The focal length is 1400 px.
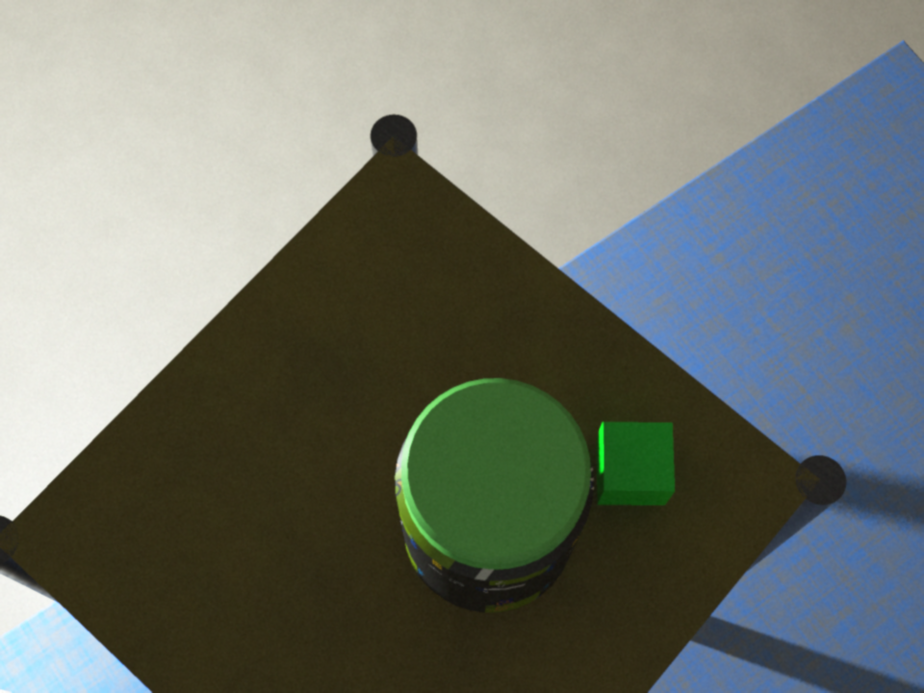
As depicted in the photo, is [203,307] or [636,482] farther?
[203,307]

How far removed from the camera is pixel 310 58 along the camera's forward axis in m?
1.806

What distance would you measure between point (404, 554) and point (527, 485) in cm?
11.5

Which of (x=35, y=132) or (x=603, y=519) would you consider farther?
(x=35, y=132)

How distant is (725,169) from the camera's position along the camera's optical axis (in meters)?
1.065

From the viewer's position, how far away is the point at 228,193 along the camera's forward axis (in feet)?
5.732

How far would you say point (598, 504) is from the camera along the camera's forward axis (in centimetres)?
55.0

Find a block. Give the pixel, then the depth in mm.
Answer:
[634,463], 528 mm

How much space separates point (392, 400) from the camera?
56.3 cm

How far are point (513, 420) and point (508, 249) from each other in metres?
0.147

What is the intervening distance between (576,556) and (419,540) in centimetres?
10.6

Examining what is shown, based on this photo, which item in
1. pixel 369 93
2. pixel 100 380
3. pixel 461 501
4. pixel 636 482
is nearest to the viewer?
pixel 461 501

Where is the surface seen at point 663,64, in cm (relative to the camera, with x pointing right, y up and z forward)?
(26.0, 36.4, 180.6)

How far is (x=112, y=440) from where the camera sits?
1.829ft

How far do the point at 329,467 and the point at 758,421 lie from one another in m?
0.522

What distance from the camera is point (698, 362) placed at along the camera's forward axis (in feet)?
3.338

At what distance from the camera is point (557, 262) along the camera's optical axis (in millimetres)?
1721

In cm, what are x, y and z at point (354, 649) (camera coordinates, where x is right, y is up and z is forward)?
(-4.1, -11.5, 53.3)
